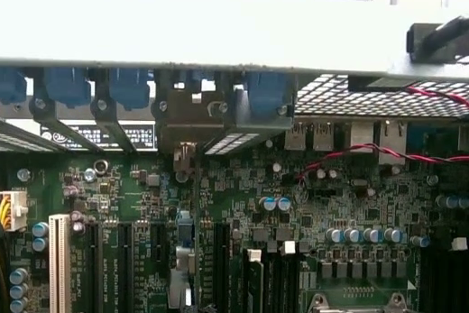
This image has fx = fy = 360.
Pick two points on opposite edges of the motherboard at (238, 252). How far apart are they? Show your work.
True span ~ 27.3 cm
Opposite edges: (11, 246), (419, 257)
Span in pixels = sqrt((419 - 11)**2 + (257 - 246)**2) = 408 px
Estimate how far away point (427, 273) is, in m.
0.242
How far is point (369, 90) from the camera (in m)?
0.105
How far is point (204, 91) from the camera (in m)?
0.118
